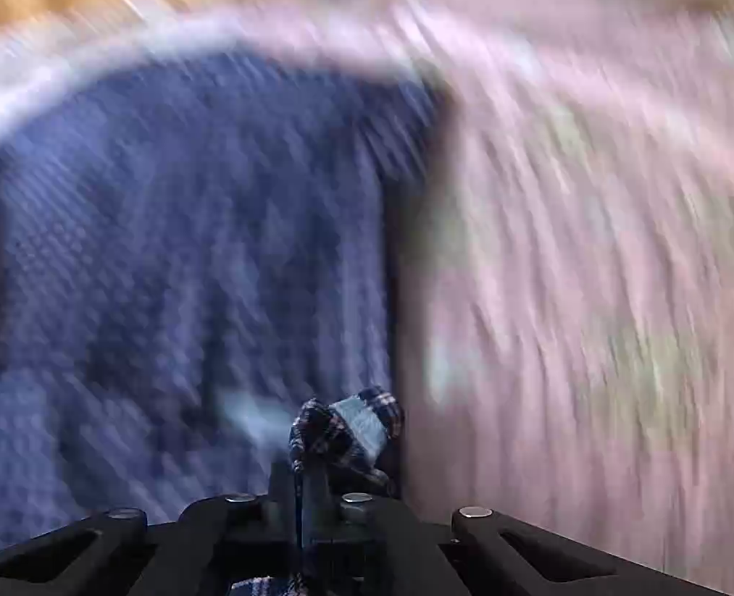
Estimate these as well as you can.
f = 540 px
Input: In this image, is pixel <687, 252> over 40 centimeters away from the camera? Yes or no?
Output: No
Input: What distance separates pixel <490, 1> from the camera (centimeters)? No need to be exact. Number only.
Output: 41
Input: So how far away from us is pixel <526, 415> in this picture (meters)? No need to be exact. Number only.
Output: 0.22
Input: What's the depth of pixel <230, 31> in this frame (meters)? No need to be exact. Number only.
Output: 0.45
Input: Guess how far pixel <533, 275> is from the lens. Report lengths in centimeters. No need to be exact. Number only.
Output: 27
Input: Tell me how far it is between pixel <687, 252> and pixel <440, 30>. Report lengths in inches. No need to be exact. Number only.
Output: 11
